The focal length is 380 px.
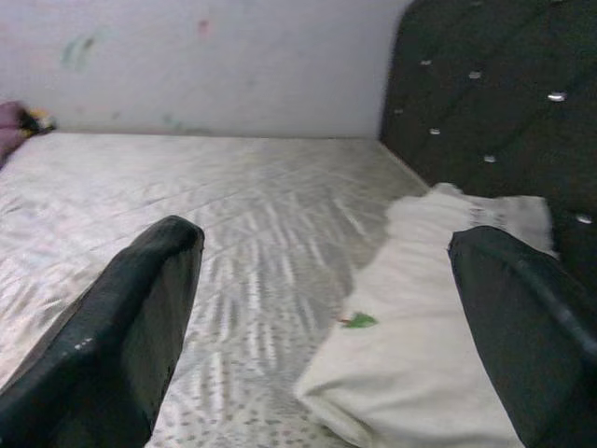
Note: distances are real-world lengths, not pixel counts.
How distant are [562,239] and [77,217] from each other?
1018 millimetres

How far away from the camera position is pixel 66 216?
2.841 feet

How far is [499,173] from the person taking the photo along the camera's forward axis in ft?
2.876

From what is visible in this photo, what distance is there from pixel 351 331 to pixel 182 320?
432 millimetres

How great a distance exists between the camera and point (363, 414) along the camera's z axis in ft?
1.421

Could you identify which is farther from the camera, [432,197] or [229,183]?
[229,183]

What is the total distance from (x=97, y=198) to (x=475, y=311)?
1.018 meters

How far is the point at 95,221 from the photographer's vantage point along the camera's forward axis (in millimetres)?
855

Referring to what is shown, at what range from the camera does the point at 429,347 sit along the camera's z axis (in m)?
0.442

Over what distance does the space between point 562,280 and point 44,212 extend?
1.026 metres

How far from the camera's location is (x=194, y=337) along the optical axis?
0.590 metres

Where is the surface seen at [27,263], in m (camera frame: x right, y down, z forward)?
(-0.509, 0.080, 0.714)

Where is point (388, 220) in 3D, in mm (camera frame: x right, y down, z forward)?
(187, -1, 784)

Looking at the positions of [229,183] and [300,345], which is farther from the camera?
[229,183]

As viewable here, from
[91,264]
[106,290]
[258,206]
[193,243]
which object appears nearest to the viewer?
[106,290]

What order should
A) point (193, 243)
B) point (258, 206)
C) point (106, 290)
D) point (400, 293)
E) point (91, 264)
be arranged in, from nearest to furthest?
point (106, 290)
point (193, 243)
point (400, 293)
point (91, 264)
point (258, 206)

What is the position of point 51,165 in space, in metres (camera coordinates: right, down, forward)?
(-0.710, -0.160, 1.093)

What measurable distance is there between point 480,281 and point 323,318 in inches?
22.96

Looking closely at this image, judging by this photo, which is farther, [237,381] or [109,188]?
[109,188]

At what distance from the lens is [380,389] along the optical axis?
16.97 inches

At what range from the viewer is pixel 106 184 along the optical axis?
40.08 inches

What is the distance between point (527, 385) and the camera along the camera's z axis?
0.073m

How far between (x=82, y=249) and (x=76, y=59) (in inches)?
33.12
